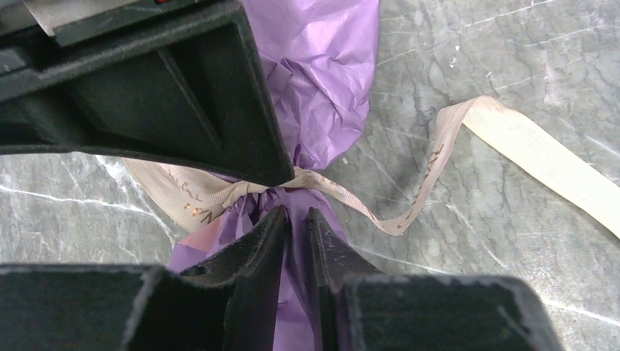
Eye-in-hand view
Input: gripper moves left: farther from the cream ribbon at (194, 197)?
Output: no
Input: Ignoring left and right, is the cream ribbon at (194, 197) up or down from the purple paper at (315, 34) in the picture?
Output: down
Input: right or left: where does the purple paper at (315, 34) have to go to get to the cream ribbon at (194, 197)?
Output: left
